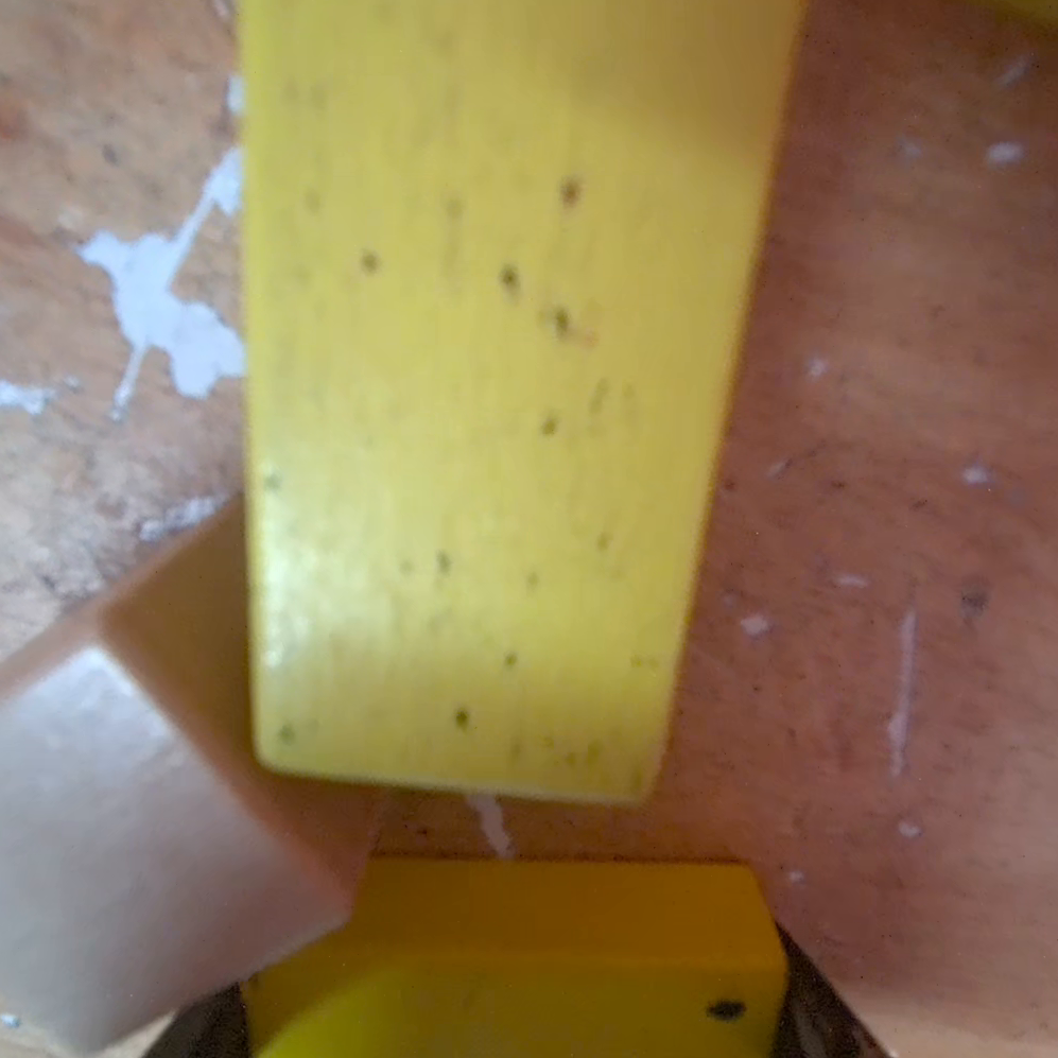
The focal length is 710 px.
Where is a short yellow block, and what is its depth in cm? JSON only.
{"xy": [526, 1005], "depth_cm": 8.0}
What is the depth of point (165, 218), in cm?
6.7
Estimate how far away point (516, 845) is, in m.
0.091
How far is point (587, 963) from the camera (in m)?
0.079
